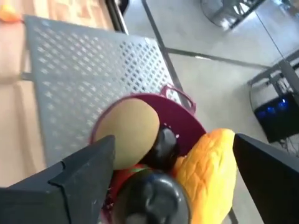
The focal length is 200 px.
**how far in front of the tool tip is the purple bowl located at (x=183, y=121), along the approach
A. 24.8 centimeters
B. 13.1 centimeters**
B. 13.1 centimeters

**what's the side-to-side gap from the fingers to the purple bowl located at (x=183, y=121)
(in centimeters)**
1.7 centimeters right

